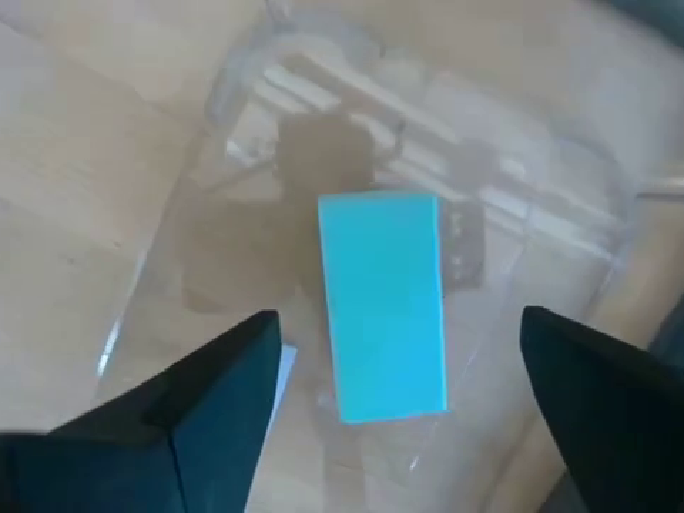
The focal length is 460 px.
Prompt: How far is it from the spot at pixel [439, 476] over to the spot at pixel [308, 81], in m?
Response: 0.145 meters or so.

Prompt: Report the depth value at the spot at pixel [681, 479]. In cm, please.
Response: 6.0 centimeters, roughly.

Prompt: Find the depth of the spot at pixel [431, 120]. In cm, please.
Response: Maybe 14.6 centimeters.

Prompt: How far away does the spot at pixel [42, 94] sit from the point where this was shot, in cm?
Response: Roughly 14.1 centimeters.

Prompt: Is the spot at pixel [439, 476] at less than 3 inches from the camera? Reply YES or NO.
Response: NO

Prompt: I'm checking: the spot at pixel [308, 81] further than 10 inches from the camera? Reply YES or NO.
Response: NO

